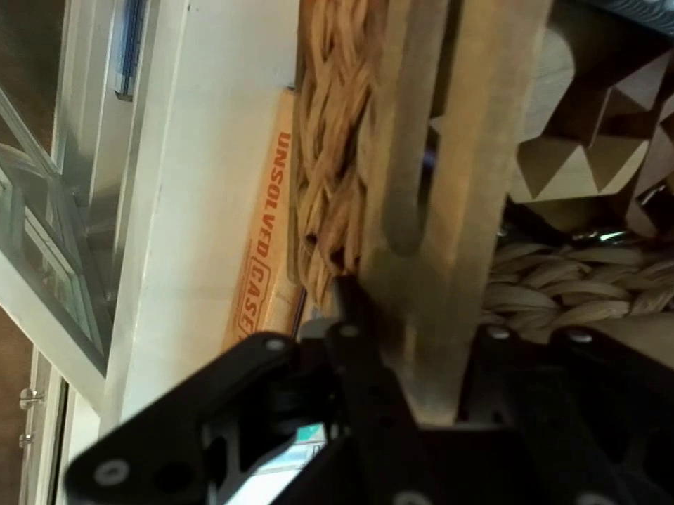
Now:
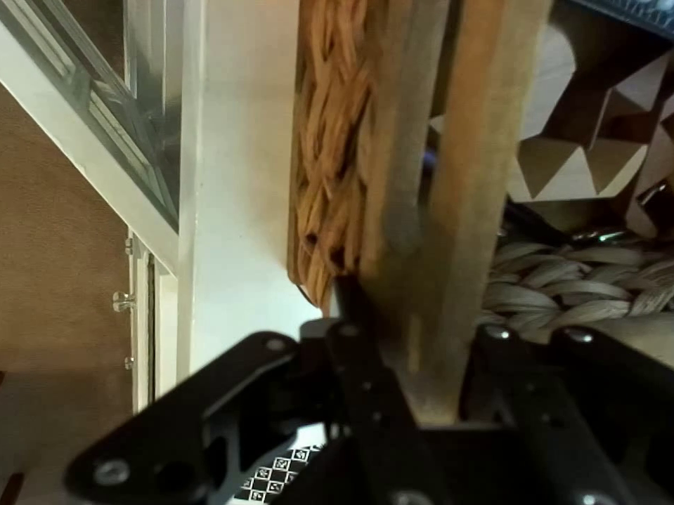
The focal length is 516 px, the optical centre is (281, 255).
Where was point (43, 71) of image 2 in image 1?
out of view
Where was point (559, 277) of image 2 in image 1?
moved
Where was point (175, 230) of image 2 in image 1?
[99, 368]
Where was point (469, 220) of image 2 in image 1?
moved
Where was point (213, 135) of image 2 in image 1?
[147, 326]
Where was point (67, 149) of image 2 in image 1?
[4, 302]
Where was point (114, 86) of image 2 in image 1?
[38, 159]
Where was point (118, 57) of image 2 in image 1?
[46, 131]
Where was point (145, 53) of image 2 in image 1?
[76, 133]
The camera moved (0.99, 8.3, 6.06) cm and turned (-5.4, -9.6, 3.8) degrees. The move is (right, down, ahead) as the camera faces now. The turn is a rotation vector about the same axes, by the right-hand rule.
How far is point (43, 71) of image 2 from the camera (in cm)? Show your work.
Same point in image 1: out of view, so can't triangulate
Depth by eye: about 34.4 cm
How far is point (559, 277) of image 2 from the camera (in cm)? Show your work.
Same point in image 1: it moved, so can't triangulate
Depth by eye: about 22.4 cm
